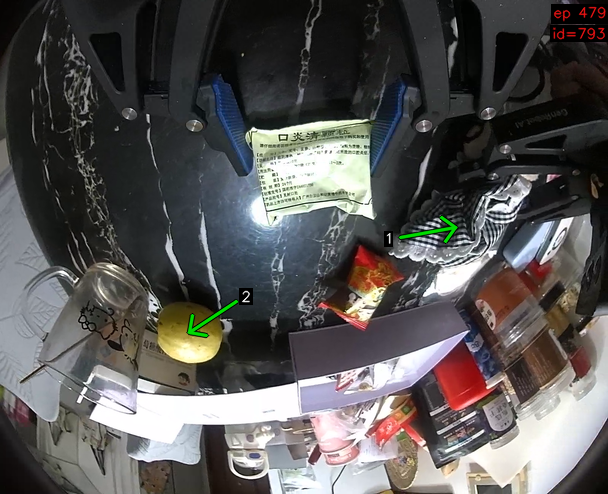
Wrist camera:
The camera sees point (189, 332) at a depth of 15 centimeters.
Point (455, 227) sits 14 centimeters from the camera.
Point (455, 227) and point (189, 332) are 21 centimeters apart.
